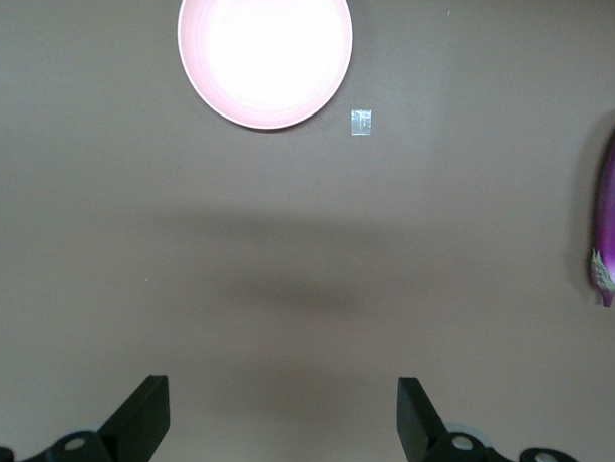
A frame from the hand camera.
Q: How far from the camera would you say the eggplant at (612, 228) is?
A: Around 47.5 centimetres
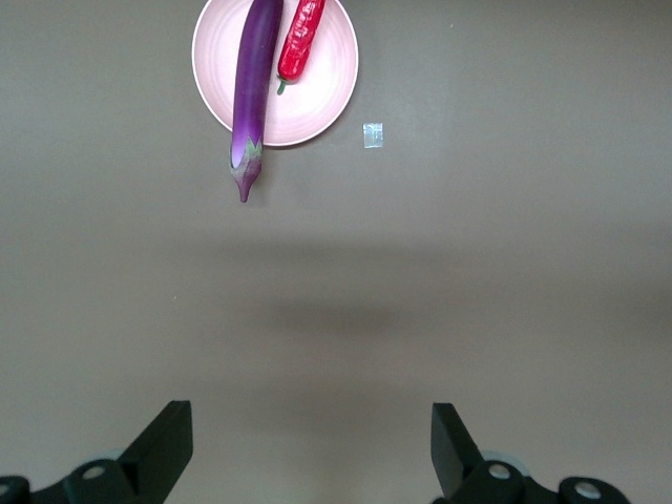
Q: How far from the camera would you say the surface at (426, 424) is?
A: Around 59.3 centimetres
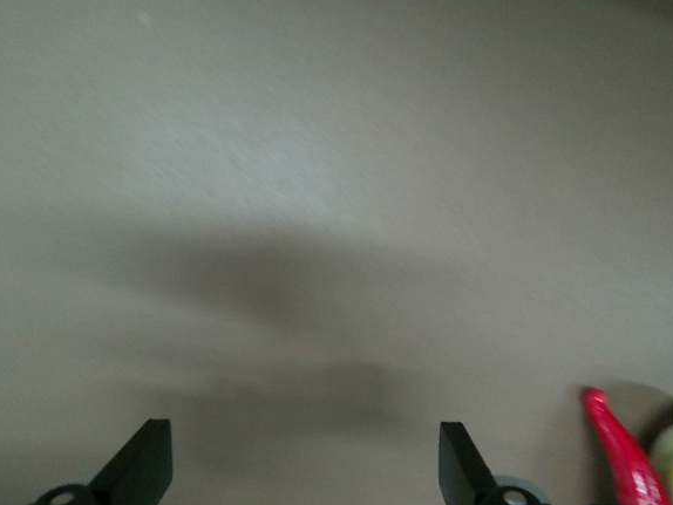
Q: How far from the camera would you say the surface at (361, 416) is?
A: Around 22.6 centimetres
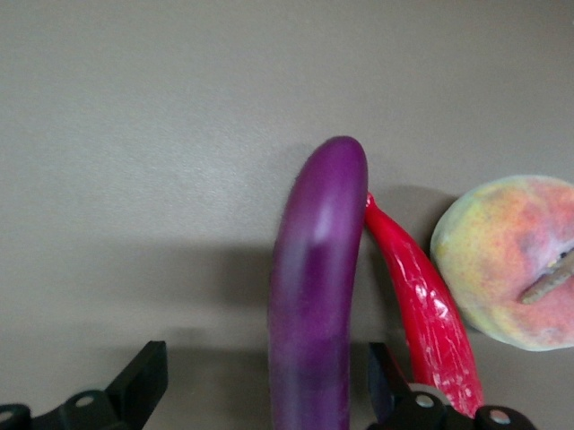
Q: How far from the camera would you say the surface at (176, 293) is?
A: Around 18.0 centimetres
